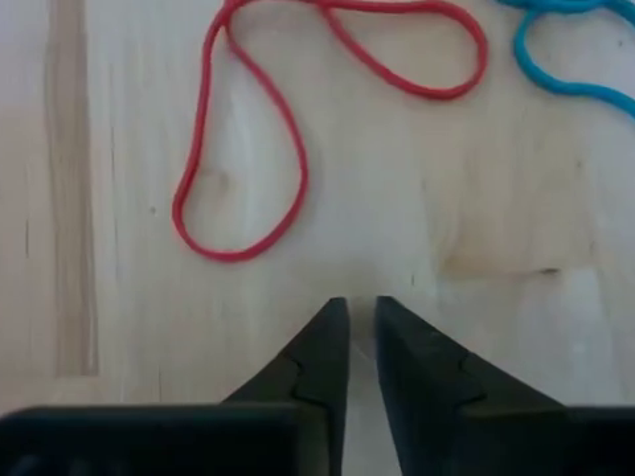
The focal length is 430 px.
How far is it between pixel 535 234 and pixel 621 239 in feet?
0.08

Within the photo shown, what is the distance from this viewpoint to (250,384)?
64mm

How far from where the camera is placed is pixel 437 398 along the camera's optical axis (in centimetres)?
6.3

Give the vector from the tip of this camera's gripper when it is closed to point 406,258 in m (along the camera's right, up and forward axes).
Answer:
(0.012, 0.015, 0.003)

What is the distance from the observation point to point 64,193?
0.11 meters

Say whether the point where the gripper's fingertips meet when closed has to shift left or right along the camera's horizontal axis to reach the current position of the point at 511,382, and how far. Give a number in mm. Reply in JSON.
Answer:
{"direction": "right", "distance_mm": 17}

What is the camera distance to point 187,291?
0.11m

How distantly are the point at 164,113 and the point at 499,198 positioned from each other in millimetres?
94

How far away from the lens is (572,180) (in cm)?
11.7

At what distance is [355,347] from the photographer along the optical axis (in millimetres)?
108

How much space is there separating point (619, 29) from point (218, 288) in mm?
137

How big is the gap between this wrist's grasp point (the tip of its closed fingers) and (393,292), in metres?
0.01

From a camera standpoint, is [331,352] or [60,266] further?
[60,266]

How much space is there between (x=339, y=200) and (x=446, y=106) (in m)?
0.04

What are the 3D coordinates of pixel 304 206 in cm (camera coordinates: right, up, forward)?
(-0.3, 0.8, 11.4)

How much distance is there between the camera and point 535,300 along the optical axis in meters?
0.11

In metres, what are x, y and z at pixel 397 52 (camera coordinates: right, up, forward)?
(0.023, 0.053, 0.122)

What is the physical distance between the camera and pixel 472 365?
69mm

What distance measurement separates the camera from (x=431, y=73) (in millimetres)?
121

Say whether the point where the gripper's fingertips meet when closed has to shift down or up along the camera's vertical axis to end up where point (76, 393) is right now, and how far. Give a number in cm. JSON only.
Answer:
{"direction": "down", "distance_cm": 1.8}

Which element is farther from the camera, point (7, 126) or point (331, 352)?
point (7, 126)

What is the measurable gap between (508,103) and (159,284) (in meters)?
0.11

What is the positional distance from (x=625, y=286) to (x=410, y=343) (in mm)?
73

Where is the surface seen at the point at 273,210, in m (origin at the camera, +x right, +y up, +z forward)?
(-0.012, 0.007, 0.114)
